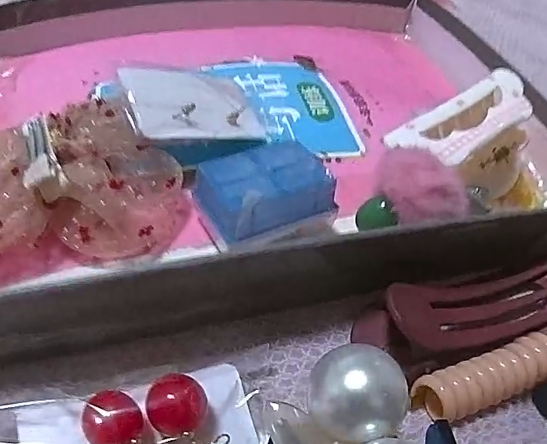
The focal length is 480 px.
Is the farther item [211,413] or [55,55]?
[55,55]

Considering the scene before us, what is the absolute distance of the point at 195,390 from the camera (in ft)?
0.40

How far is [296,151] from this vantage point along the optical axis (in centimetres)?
17.4

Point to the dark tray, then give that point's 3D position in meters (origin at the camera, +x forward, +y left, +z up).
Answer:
(202, 310), at (0.140, 0.021, -0.025)

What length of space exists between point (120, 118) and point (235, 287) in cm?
8.9

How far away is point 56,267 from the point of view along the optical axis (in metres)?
0.16

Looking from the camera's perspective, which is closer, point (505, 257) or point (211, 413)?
point (211, 413)

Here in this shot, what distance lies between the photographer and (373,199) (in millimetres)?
169

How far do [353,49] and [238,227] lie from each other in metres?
0.20

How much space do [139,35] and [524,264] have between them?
257 millimetres

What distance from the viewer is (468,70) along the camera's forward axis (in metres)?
0.28

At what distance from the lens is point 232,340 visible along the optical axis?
148 millimetres

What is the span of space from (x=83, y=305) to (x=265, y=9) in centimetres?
24.8

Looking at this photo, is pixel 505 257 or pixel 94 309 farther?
pixel 505 257

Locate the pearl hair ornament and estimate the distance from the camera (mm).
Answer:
[376,439], 98 mm

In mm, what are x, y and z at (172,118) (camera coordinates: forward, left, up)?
(186, 40, 42)

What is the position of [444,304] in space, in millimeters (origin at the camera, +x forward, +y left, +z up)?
(150, -56, -26)

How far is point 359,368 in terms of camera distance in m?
0.10

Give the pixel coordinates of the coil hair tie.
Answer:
[497, 377]

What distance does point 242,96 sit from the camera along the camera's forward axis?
22.4cm
